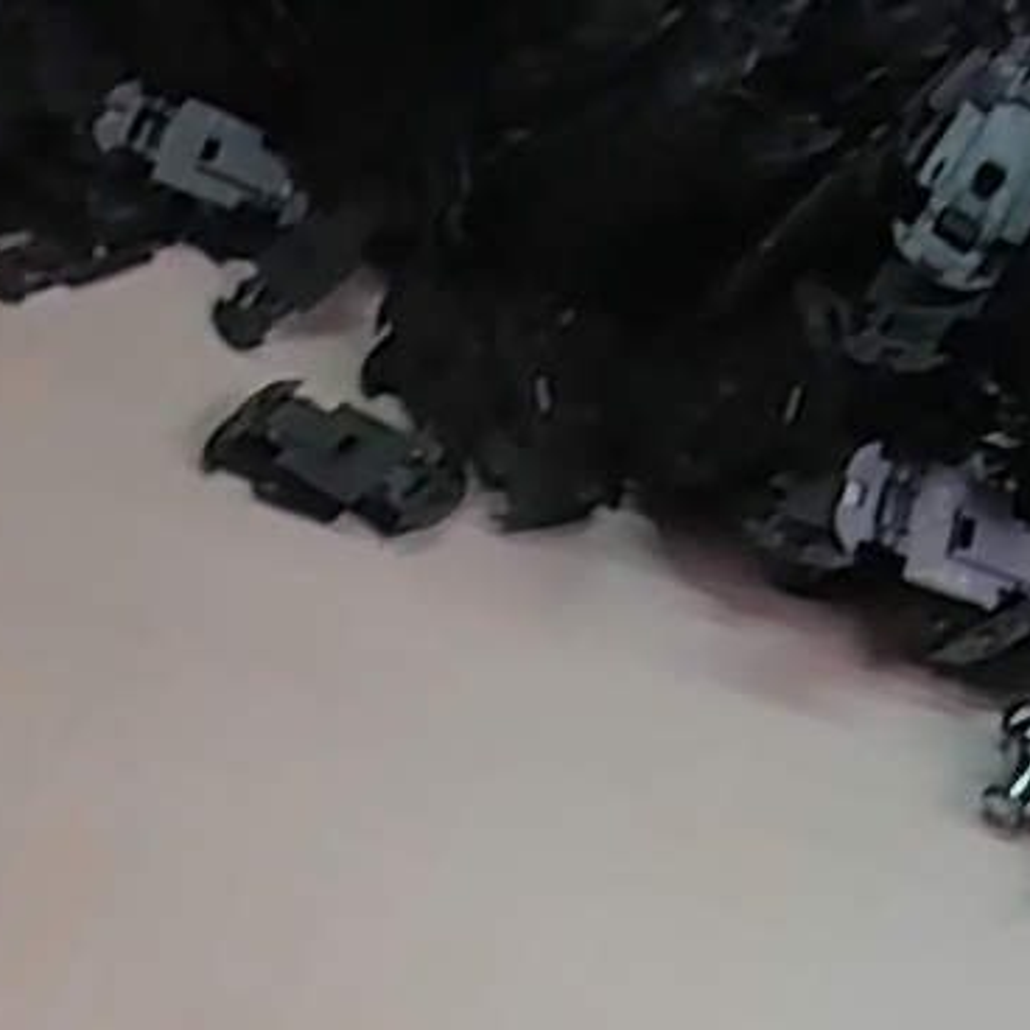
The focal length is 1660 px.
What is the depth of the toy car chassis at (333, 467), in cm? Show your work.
Opposite edges: (227, 415), (448, 516)
Actual size ≈ 6.4 cm
Size in pixels = √((448 - 227)² + (516 - 415)²) = 243 px
Depth = focal length × actual size / size in pixels = 1660 × 6.4 / 243 = 43.7 cm
